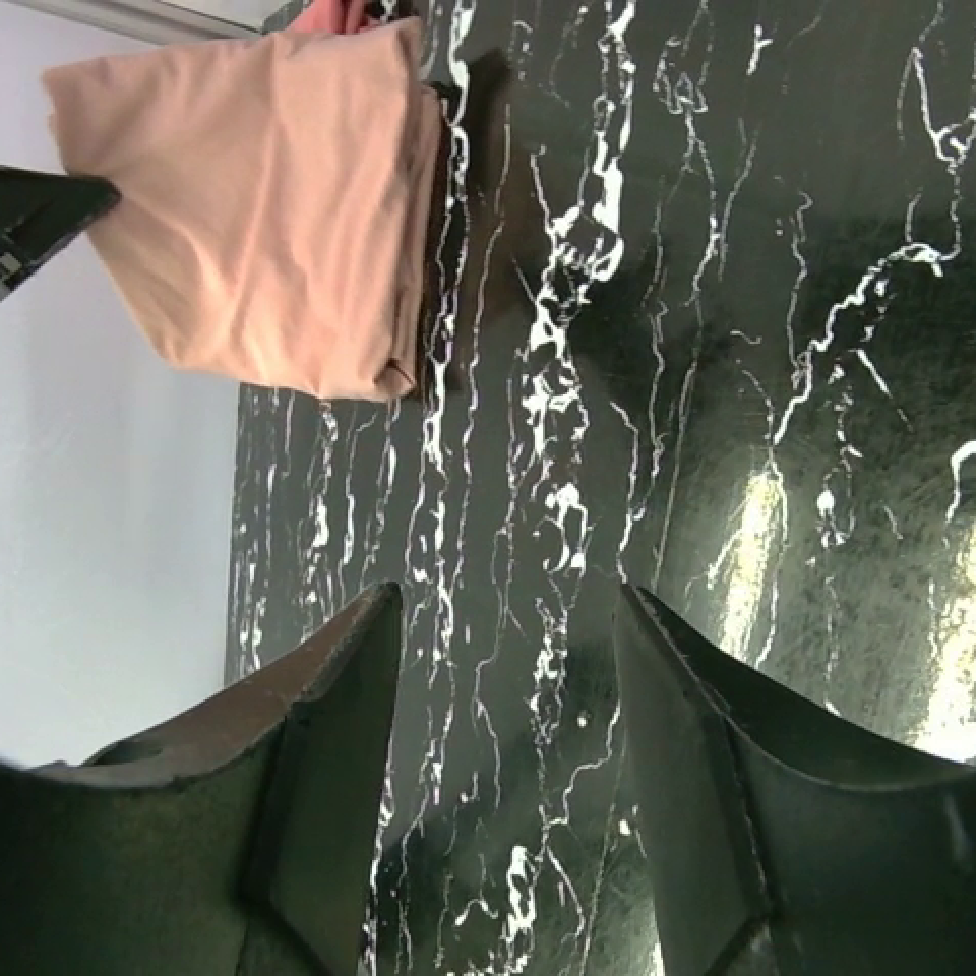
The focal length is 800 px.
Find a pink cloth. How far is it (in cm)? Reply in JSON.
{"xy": [273, 161], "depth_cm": 46.9}
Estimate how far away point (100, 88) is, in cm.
45.4
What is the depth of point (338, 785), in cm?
9.8
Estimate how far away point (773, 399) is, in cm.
27.9
